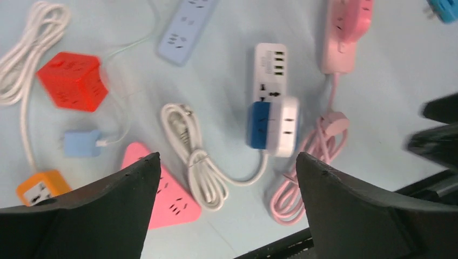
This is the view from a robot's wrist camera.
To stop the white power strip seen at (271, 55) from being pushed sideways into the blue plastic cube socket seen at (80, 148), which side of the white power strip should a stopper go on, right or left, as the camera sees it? left
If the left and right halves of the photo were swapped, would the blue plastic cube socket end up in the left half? no
